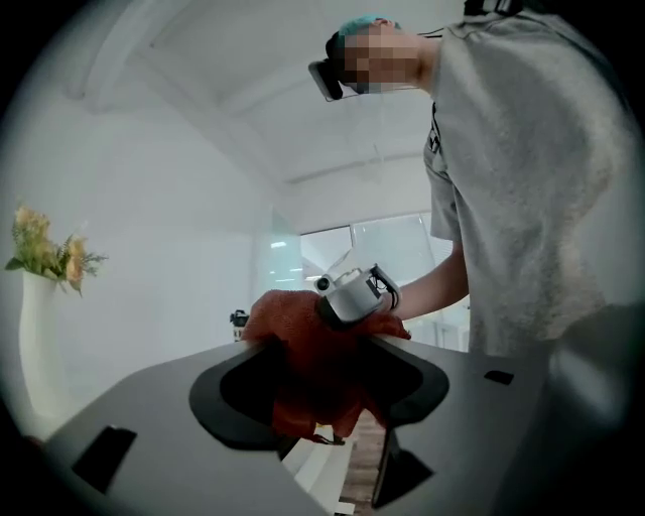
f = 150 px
depth of the spot at [368, 151] ... 6.8 feet
distance from camera to the spot at [300, 356] ... 0.3 feet
Euclidean the red cloth @ [301, 347]–the spot at [226, 341] ... 4.4 feet
camera range to the spot at [308, 267] ... 8.8 feet
the spot at [226, 341] range from camera ... 3.3 feet
the spot at [334, 284] depth ... 0.7 feet
3D dist the spot at [334, 284] to the spot at [291, 269] ... 6.6 feet
